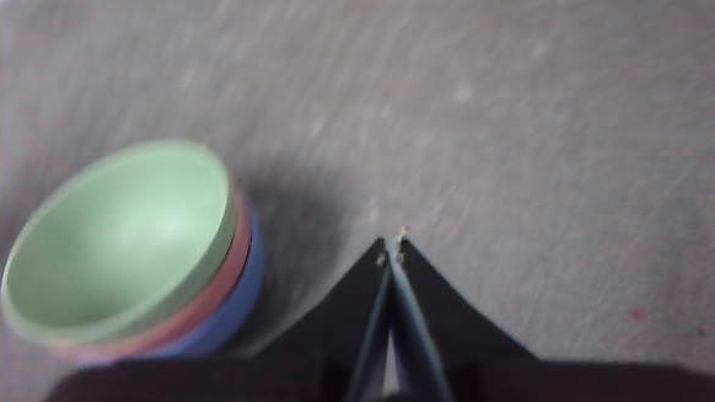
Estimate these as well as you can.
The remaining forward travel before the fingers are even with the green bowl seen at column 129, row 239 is 27.5 cm.
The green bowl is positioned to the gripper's left.
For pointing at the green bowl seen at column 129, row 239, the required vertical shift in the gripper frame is down.
